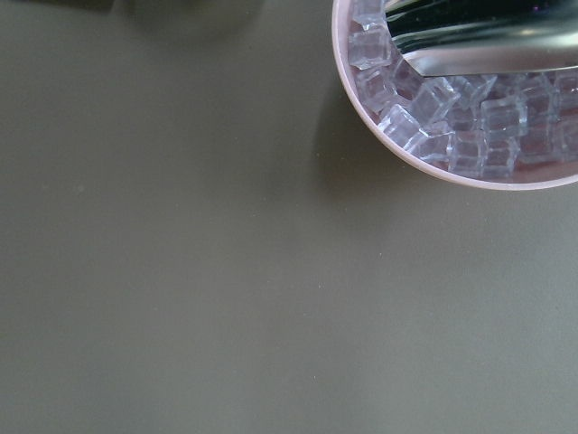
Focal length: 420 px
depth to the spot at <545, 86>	26.4 cm
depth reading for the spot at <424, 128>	27.1 cm
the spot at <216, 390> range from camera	33.9 cm
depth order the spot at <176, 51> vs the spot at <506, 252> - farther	the spot at <176, 51>
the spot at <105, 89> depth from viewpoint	37.6 cm
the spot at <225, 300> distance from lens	34.4 cm
